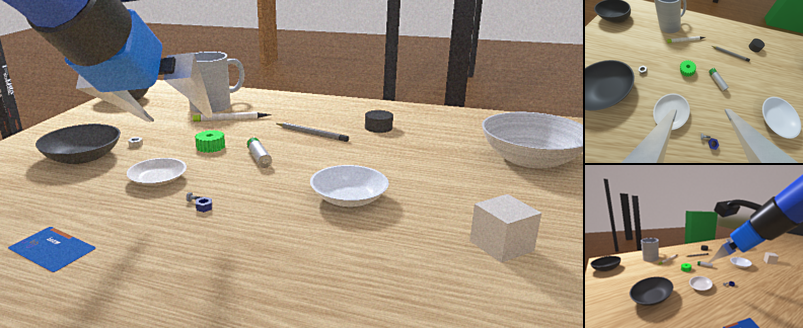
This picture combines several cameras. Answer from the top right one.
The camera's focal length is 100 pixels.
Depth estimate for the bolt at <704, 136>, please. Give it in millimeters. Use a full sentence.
Along the camera's viewing axis, the bolt at <704, 136> is 216 millimeters out.
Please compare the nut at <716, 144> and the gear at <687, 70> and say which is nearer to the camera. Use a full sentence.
Comparing how far the nut at <716, 144> and the gear at <687, 70> are from the camera, the nearer is the nut.
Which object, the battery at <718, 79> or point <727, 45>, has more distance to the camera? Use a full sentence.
When the battery at <718, 79> and point <727, 45> are compared by camera distance, the farther is point <727, 45>.
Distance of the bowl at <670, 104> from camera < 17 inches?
Yes
